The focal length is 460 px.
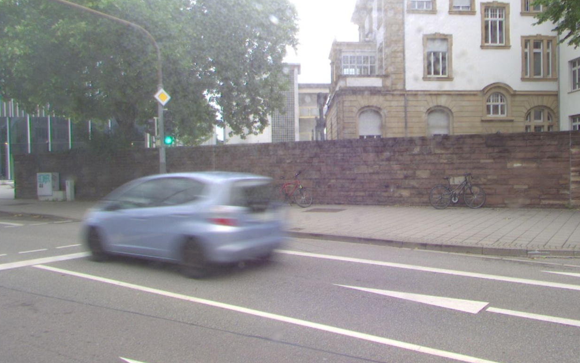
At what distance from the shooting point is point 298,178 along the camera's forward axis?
17.2m

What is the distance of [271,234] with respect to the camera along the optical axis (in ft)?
21.3

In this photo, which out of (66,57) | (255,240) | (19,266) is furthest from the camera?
(66,57)

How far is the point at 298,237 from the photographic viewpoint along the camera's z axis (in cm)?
706

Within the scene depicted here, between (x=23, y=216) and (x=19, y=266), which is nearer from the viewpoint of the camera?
(x=19, y=266)

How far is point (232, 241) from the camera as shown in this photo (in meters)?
6.29

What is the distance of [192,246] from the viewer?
678 centimetres

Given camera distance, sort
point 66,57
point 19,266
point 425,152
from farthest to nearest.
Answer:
1. point 66,57
2. point 425,152
3. point 19,266

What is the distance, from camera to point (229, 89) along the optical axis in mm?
26395

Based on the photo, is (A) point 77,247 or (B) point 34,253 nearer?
(B) point 34,253

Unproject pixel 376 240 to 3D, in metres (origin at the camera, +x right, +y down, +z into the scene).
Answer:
(1.83, 1.19, 9.57)

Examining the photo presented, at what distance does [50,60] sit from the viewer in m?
17.1

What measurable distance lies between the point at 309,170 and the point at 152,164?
25.8ft

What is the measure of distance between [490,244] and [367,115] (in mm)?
22540

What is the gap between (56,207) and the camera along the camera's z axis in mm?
20351

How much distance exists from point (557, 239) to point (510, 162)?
5.28m

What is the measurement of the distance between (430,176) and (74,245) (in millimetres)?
10201

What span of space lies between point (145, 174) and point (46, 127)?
50718 millimetres

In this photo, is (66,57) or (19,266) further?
(66,57)

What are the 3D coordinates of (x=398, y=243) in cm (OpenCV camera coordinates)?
(223, 122, 926)

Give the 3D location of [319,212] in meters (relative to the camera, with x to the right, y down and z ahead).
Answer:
(0.97, 0.93, 14.62)

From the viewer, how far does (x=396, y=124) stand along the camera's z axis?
98.2 ft

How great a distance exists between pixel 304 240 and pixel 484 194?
8.63 meters
